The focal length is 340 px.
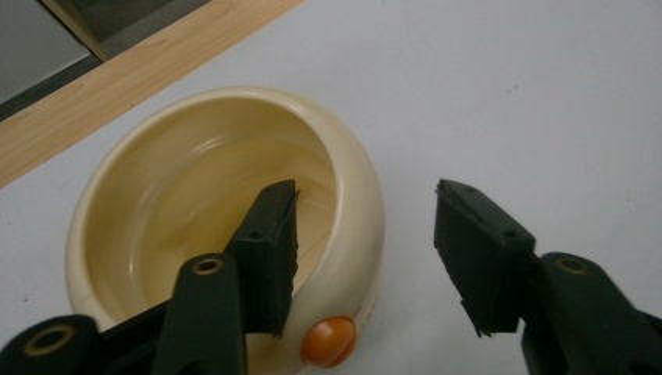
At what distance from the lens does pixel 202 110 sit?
0.457 ft

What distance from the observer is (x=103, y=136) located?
245 mm

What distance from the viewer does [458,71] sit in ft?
0.771

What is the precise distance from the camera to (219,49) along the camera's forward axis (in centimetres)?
30.0

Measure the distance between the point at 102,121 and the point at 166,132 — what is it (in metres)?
0.188

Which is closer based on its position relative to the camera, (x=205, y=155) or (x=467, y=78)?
(x=205, y=155)

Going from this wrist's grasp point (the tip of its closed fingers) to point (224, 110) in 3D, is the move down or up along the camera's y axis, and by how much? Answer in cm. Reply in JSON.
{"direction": "up", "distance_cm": 3.9}

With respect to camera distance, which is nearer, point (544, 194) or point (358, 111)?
point (544, 194)

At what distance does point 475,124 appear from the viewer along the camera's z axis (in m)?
0.215

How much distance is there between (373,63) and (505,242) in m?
0.203

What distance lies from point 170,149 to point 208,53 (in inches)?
7.46

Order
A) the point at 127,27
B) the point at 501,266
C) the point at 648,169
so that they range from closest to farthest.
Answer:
the point at 501,266
the point at 648,169
the point at 127,27

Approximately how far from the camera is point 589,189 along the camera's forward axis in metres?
0.189

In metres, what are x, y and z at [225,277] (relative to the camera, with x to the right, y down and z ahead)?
(-0.020, 0.017, 0.064)

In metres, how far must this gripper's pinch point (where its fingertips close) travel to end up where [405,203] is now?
0.091

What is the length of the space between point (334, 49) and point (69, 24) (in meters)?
1.196

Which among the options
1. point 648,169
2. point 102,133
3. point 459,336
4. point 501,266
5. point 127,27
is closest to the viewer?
point 501,266

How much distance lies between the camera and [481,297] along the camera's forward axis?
79 mm

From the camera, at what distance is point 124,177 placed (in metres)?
0.134

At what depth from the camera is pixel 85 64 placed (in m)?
1.136

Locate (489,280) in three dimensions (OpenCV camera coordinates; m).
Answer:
(0.036, 0.021, 0.076)

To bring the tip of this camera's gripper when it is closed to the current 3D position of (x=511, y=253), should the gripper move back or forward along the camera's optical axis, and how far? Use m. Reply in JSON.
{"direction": "back", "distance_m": 0.041}

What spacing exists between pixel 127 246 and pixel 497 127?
0.689 ft

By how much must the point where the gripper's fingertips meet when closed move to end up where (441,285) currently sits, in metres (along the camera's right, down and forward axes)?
(0.048, 0.045, 0.064)

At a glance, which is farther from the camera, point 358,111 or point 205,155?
point 358,111

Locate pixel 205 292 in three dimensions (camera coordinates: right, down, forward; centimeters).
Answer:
(-2.2, 1.9, 6.1)

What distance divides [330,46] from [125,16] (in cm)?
140.0
